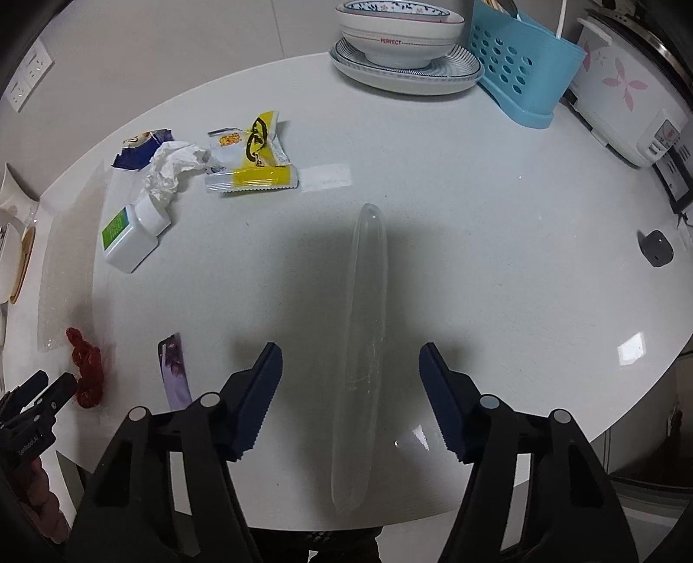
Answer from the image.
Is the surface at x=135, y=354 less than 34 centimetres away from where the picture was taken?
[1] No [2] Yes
2
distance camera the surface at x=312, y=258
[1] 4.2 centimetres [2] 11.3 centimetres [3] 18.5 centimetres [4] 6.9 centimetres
3
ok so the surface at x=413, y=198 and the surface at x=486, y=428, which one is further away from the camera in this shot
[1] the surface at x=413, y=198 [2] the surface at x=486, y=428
1
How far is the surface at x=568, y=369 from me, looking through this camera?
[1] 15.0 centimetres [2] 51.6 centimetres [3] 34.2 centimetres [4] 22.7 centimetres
1
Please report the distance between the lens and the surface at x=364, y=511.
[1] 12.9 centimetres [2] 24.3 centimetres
1
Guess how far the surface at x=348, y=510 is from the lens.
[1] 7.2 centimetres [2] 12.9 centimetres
2
